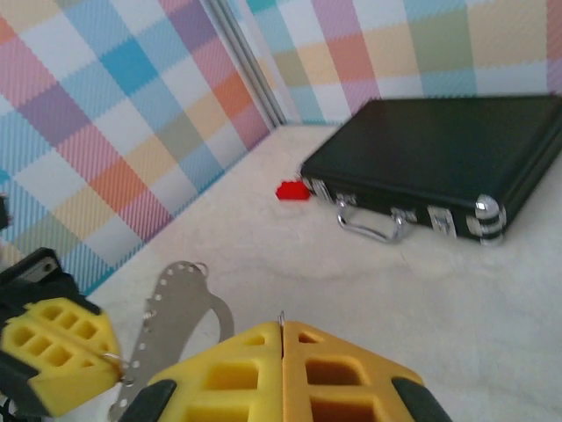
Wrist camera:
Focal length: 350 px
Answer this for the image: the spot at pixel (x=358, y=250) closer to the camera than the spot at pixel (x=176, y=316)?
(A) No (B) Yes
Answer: (A) No
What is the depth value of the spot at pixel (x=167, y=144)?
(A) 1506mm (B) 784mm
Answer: (B) 784mm
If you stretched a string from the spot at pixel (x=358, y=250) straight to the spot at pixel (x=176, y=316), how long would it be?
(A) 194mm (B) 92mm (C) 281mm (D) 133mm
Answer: (C) 281mm
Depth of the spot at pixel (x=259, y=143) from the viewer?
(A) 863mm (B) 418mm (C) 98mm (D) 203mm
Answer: (A) 863mm
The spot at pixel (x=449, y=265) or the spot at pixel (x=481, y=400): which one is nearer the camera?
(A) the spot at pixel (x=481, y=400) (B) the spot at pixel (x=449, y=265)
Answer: (A) the spot at pixel (x=481, y=400)
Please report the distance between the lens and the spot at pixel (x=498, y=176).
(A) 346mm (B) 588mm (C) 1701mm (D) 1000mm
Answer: (A) 346mm
